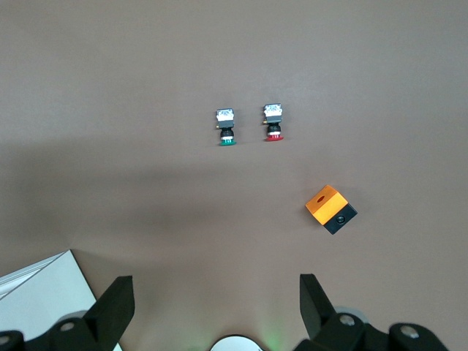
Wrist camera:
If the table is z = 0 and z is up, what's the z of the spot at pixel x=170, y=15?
It's 0.0 centimetres up.
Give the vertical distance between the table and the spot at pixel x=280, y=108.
Its height is 2.6 centimetres.
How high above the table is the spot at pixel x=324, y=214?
It's 7.7 centimetres up.
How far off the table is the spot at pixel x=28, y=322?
Its height is 19.6 centimetres.
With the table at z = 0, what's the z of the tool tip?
The drop is 49.6 centimetres.
